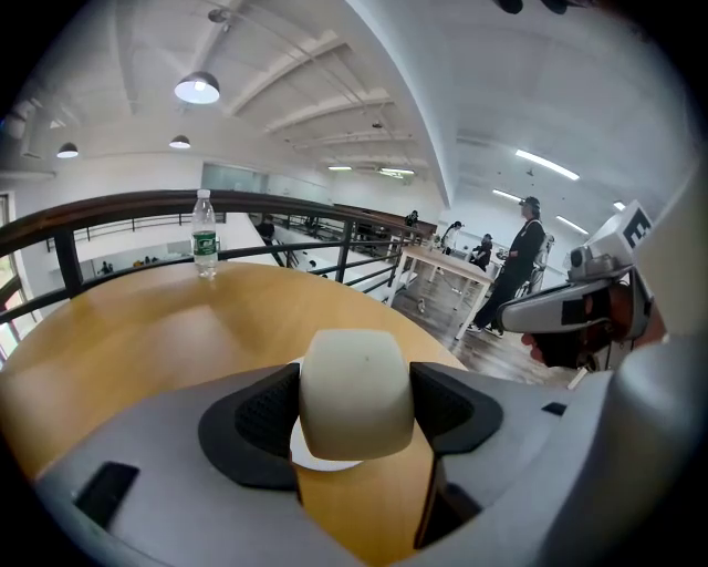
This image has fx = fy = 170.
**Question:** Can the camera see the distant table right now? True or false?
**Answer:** True

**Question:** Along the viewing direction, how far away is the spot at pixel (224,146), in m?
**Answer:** 3.82 m

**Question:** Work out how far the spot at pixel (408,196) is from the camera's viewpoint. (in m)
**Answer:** 5.86 m

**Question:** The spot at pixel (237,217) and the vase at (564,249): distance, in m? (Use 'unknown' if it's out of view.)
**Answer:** unknown

